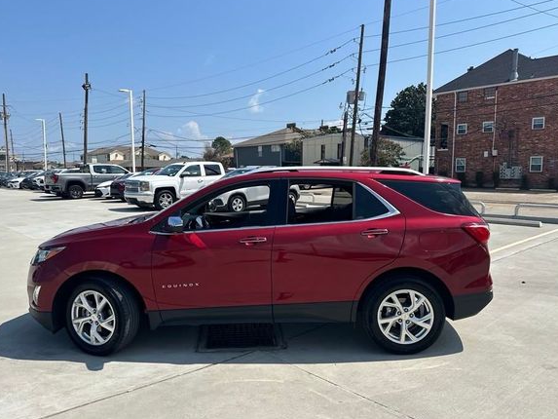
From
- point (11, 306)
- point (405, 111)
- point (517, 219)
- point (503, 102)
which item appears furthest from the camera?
point (405, 111)

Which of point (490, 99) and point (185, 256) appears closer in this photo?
point (185, 256)

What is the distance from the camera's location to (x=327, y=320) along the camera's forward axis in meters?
4.09

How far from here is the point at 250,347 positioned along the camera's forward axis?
4302 mm

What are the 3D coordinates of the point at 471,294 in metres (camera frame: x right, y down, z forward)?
(1.75, 0.77, 4.12)

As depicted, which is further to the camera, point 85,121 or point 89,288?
point 85,121

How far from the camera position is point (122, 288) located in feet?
13.2

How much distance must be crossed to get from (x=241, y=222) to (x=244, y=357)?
1.22 metres

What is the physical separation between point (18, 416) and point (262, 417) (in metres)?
1.71

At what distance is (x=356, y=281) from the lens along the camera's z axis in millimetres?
4014

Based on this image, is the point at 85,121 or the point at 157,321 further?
the point at 85,121

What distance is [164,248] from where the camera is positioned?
13.1 ft

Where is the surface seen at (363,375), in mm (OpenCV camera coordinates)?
(699, 1371, 3720)

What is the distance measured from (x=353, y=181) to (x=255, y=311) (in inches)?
58.7

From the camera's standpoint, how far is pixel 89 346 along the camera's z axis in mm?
4113

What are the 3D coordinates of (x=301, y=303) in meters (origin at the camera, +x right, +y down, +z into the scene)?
(0.20, 0.84, 4.04)

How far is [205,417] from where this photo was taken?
3.09 meters

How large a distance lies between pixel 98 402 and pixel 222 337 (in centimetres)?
148

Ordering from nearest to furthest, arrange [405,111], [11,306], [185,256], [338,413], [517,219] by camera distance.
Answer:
[338,413] < [185,256] < [11,306] < [517,219] < [405,111]

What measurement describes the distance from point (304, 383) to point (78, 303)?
216 centimetres

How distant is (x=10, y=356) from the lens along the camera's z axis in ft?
13.7

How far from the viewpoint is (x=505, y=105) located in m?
38.0

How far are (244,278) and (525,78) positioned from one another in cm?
4022
